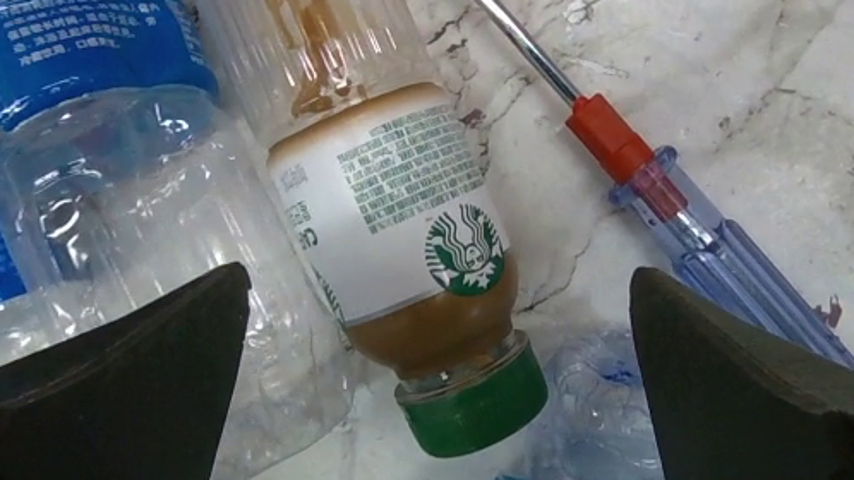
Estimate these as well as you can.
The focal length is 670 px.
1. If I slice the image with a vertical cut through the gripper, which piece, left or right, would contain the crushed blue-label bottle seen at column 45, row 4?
Left
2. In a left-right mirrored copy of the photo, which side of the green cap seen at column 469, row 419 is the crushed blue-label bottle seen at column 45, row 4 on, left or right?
Right
